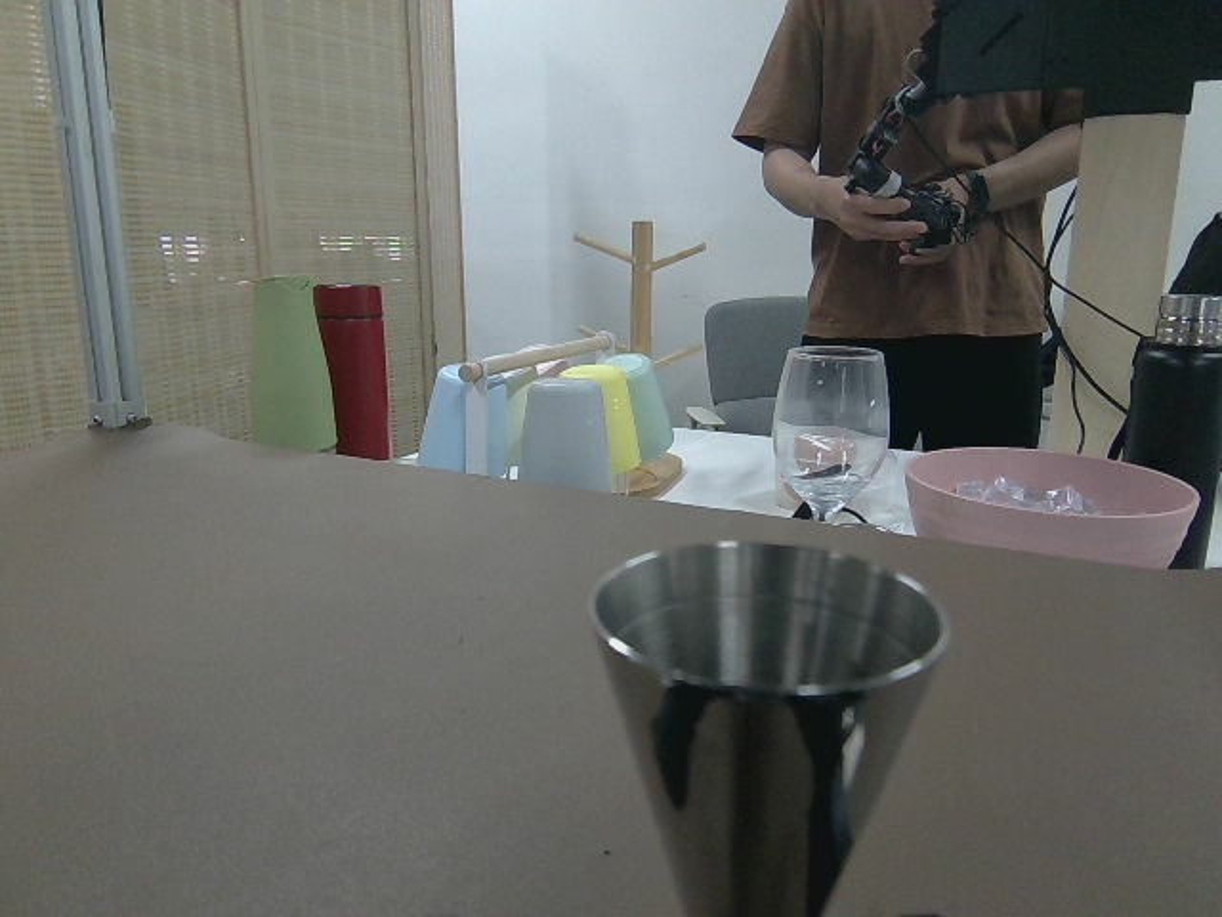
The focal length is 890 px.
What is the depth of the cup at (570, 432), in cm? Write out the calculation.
Real size ≈ 6.3 cm
Edge pixels: (524, 428), (606, 436)
Size in the image = √((606 − 524)² + (436 − 428)²) = 82 px
Distance = focal length × real size ÷ size in the image = 890 × 6.3 ÷ 82 = 68.4 cm
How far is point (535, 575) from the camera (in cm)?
44.5
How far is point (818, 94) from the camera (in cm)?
137.0
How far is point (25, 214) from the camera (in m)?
1.12
